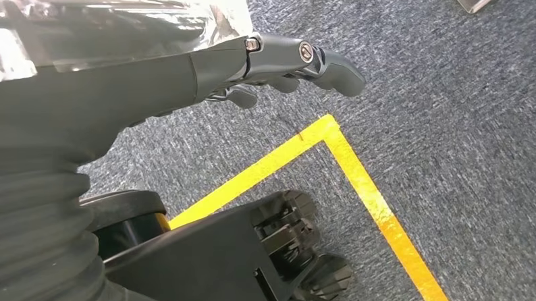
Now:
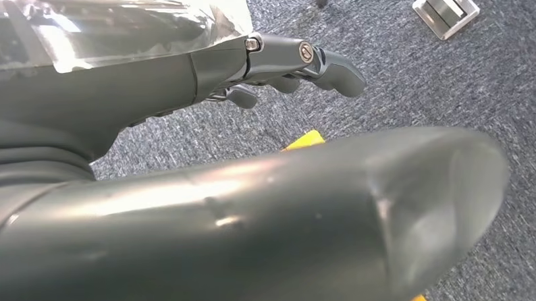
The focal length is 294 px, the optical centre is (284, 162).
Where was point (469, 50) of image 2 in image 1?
[501, 24]
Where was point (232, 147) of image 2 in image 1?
[245, 132]
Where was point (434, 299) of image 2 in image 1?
[450, 288]
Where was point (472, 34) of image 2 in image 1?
[506, 5]
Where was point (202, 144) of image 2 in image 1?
[215, 130]
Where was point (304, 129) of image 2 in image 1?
[318, 113]
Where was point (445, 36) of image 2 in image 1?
[474, 9]
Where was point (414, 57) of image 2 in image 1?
[438, 33]
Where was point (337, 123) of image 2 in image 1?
[352, 107]
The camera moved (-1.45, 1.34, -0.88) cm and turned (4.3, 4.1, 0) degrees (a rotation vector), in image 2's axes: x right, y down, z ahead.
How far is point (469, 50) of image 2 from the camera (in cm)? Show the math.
Same point in image 1: (501, 24)
Lens distortion: small
Without the rotation = (501, 24) rotated by (-4.3, -4.1, 0) degrees = (464, 56)
Shift in y = 56 − 50 = 6 px, too small to triangulate
Estimated depth ≈ 53.9 cm
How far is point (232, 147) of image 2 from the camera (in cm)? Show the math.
Same point in image 1: (245, 132)
Lens distortion: small
Without the rotation = (245, 132) rotated by (-4.3, -4.1, 0) degrees = (224, 154)
Shift in x = 224 − 232 = -8 px, too small to triangulate
Estimated depth ≈ 57.2 cm
